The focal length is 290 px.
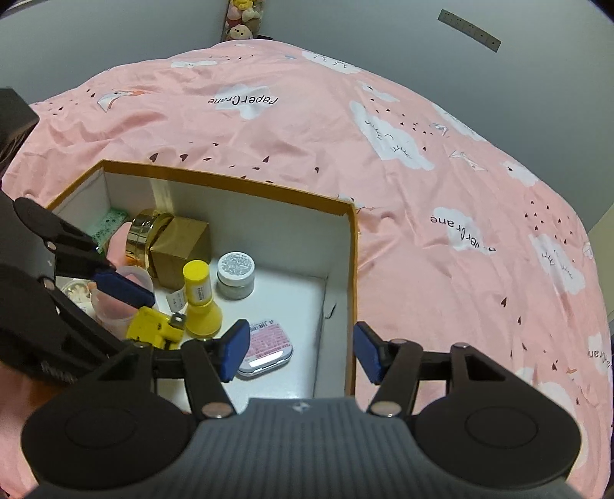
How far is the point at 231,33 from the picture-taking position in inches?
62.09

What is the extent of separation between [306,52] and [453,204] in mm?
975

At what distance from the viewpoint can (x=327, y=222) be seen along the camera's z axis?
293 mm

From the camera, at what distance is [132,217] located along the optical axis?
0.316 m

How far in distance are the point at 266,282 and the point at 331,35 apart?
2001mm

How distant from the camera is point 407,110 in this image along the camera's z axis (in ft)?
2.575

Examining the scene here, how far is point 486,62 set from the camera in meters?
1.223

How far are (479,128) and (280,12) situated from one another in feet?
5.375

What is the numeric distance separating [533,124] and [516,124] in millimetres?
134

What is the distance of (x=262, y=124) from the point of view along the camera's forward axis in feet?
1.642

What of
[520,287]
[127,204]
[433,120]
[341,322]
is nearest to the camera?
[341,322]

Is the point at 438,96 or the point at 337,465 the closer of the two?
the point at 337,465

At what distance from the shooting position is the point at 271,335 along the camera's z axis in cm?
26.7

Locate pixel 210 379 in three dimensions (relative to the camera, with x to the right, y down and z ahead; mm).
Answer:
(-25, 32, 70)

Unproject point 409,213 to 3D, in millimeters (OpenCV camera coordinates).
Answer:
(186, -80, 477)

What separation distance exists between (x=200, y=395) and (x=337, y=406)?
3.3 cm

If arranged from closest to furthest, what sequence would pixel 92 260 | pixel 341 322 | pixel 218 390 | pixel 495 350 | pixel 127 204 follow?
pixel 218 390
pixel 92 260
pixel 341 322
pixel 495 350
pixel 127 204

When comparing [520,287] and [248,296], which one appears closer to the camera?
[248,296]

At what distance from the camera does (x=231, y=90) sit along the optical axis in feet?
1.860

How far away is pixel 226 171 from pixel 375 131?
0.395 m

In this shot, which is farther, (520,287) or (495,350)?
(520,287)

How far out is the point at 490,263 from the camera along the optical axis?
435 millimetres

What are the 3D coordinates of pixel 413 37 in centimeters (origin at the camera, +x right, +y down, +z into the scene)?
(70.9, -143.5, 134.4)
